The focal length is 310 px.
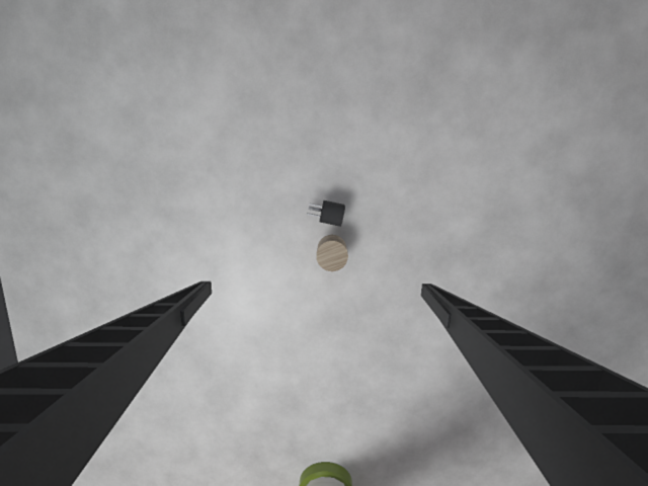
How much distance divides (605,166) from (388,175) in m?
0.277

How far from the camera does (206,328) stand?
0.458 meters

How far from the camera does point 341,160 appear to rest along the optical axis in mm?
398

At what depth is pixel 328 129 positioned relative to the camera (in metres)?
0.389

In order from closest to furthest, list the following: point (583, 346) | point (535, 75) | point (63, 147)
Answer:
point (535, 75) < point (63, 147) < point (583, 346)

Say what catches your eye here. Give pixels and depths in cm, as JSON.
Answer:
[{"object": "plug", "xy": [329, 213], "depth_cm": 37.7}, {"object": "cylinder", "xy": [331, 253], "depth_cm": 38.9}]

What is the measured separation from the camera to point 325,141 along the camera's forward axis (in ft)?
1.289

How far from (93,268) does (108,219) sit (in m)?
0.079

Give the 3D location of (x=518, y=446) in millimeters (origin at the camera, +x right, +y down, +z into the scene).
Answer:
(315, 328, 500)

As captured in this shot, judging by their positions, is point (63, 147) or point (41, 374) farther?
point (63, 147)

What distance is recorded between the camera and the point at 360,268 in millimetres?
433

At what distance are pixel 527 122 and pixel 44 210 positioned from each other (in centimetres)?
64.0

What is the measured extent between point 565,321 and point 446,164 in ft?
0.957

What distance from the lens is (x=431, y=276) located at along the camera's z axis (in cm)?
43.4

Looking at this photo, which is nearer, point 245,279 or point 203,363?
point 245,279

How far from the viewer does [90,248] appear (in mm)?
431

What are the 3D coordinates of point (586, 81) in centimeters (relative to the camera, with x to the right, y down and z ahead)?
(31.6, -19.4, 37.2)

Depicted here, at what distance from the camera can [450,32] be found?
0.362 metres
